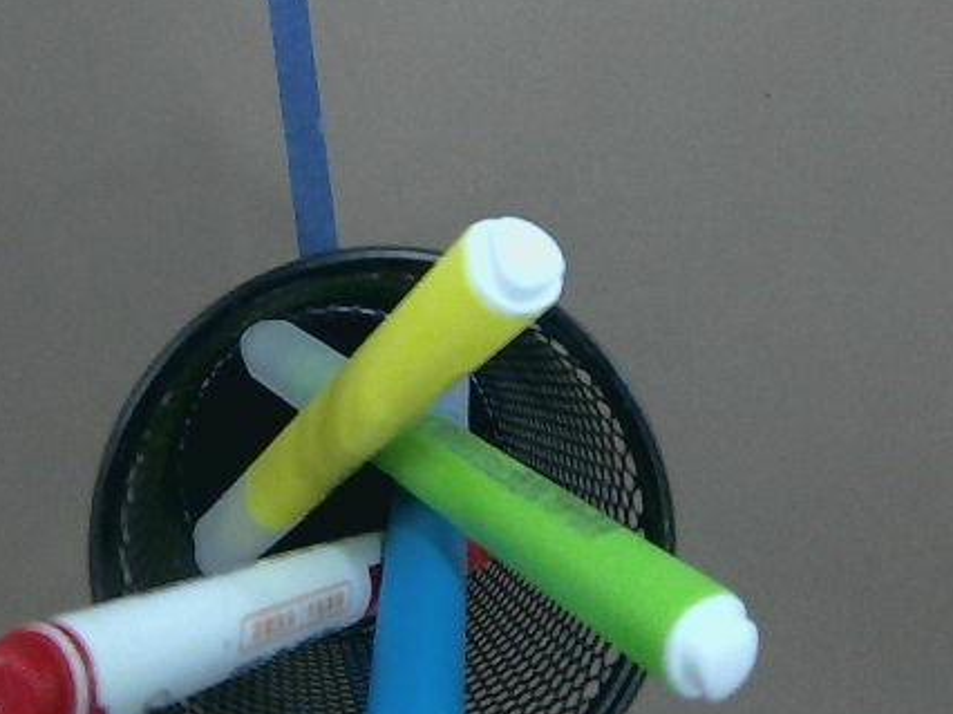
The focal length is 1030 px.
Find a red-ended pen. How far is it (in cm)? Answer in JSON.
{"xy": [79, 674], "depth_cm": 11.8}
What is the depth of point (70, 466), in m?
0.247
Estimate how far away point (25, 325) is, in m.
0.249
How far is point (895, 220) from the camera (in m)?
0.271
